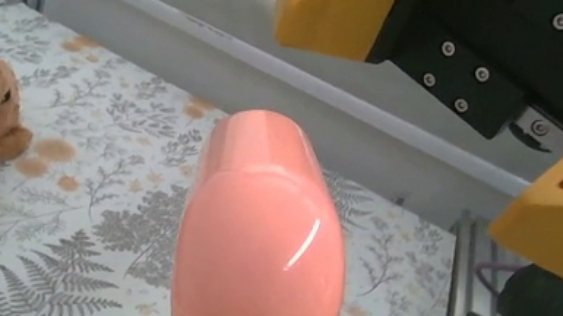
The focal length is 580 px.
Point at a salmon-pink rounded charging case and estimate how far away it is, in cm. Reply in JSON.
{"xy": [258, 286], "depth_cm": 6.2}
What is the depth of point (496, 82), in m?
0.20
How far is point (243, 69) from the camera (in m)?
0.88
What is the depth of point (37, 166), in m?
0.56
